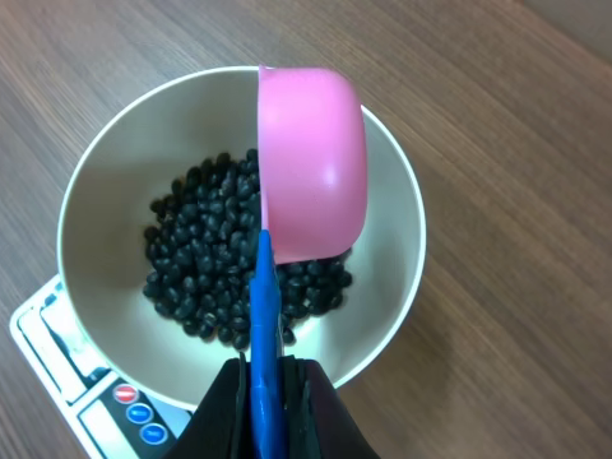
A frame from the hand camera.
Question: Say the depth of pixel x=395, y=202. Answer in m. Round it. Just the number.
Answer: 0.21

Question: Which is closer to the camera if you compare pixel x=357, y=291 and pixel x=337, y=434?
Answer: pixel x=337, y=434

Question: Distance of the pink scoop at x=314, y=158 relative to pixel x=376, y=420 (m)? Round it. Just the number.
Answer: 0.20

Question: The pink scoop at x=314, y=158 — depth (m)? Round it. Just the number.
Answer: 0.12

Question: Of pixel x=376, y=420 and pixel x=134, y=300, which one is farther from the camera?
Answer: pixel x=376, y=420

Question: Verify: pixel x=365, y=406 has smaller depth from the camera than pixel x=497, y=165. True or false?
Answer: True.

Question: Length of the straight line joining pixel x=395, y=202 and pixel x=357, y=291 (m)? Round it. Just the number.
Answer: 0.06

